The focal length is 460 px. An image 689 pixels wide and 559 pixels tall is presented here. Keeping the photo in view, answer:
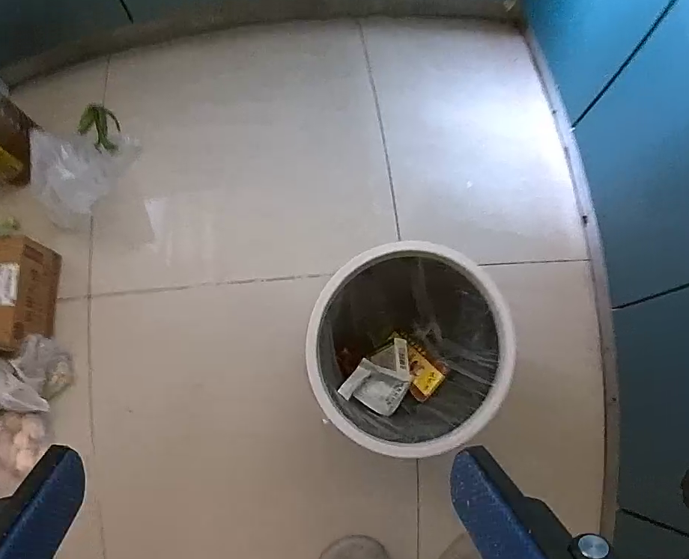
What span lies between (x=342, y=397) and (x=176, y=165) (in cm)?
51.8

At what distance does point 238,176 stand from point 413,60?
42.3cm

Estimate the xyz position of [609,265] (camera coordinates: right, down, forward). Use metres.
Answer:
(0.444, -0.031, 0.663)

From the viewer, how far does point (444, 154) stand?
0.79 metres

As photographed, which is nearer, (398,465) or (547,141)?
(398,465)

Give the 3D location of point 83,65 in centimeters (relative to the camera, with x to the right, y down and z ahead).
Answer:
(-55.9, -50.2, 82.2)

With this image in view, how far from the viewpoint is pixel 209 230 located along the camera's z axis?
0.74 metres

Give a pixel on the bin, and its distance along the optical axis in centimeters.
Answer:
[411, 348], 62.7 centimeters

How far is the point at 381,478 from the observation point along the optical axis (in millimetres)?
665

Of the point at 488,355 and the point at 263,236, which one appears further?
the point at 263,236

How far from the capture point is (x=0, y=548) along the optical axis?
0.184ft

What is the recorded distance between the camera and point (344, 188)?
76.6 cm

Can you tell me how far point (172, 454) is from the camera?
661 mm

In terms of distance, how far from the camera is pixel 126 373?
687 mm

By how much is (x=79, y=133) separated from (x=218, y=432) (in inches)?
25.82

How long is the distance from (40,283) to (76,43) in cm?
52.2

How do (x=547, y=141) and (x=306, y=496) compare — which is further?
(x=547, y=141)

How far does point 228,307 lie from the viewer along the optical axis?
2.350 feet
